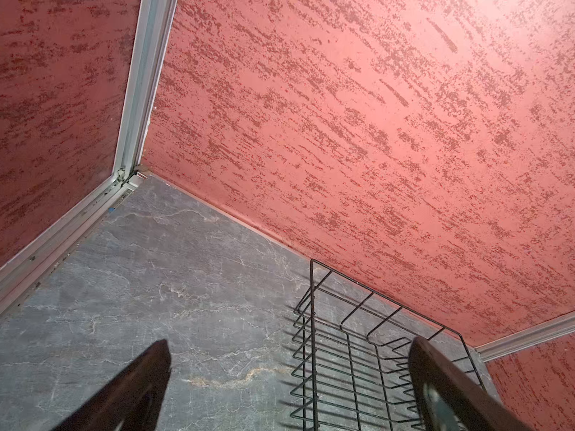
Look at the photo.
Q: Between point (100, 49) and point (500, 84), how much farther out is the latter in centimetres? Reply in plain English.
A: Point (500, 84) is farther by 6.2 cm.
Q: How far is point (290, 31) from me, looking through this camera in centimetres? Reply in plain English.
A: Maybe 36.4 cm.
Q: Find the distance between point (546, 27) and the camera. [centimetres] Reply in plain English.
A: I'd estimate 32.6 cm.
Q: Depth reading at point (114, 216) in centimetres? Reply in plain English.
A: The camera is 41.6 cm from point (114, 216).
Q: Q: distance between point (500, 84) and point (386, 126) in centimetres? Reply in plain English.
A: It's about 16.9 cm.
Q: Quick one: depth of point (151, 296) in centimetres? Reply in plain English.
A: 37.3 cm.
